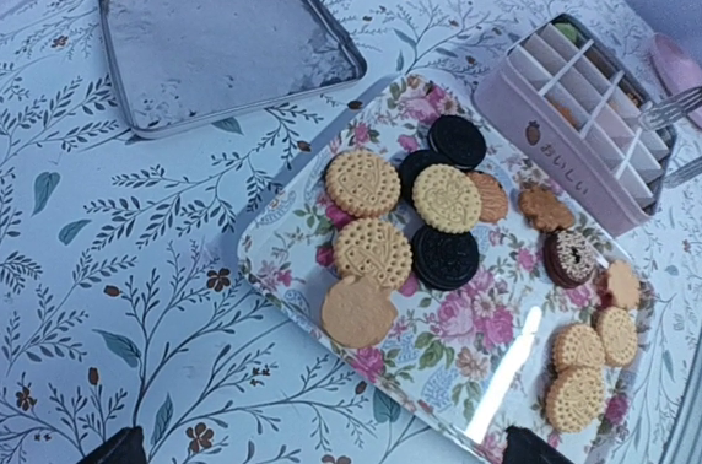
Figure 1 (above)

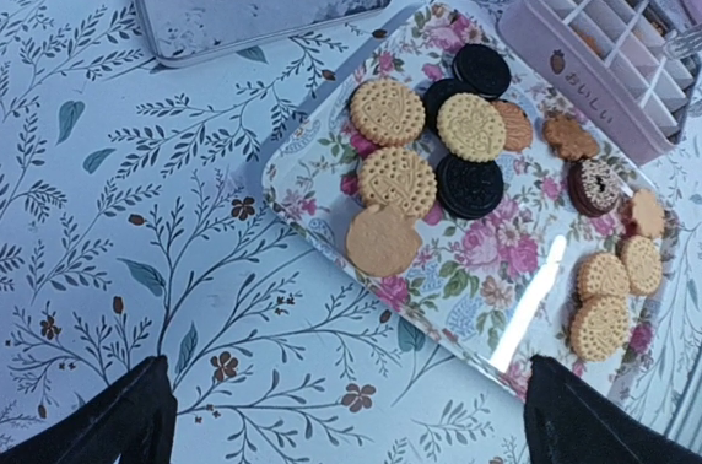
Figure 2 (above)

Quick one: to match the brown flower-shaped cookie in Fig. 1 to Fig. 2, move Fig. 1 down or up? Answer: up
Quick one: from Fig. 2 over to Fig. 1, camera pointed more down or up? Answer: up
